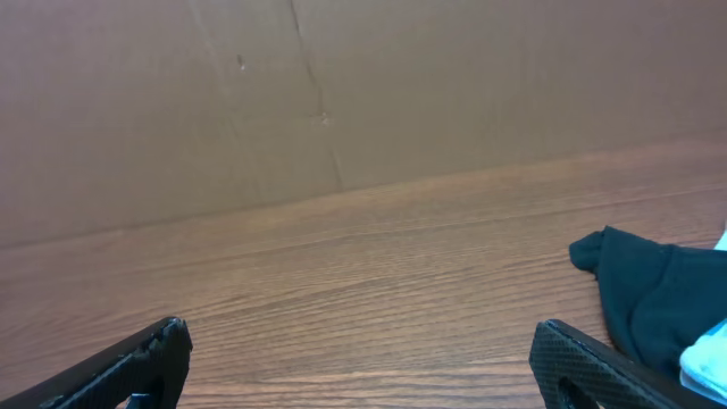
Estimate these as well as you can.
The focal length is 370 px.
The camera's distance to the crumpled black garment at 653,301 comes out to 26.4 cm.
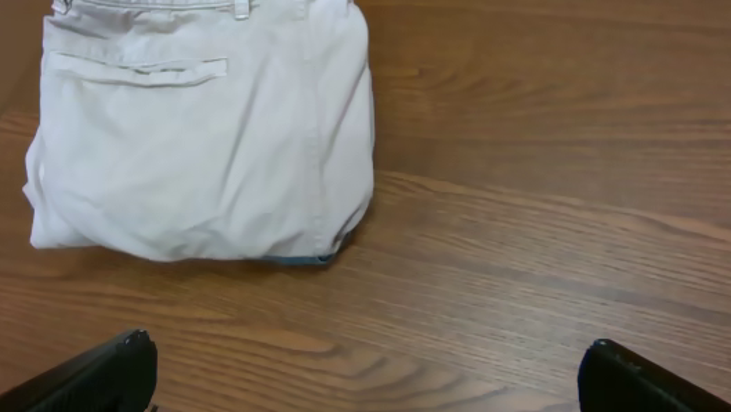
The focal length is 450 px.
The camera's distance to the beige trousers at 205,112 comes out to 32.8 cm.
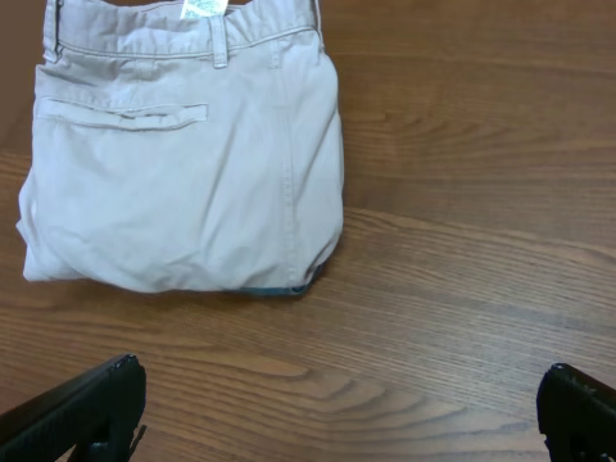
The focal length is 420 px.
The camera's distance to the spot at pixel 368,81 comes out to 48.7 cm.
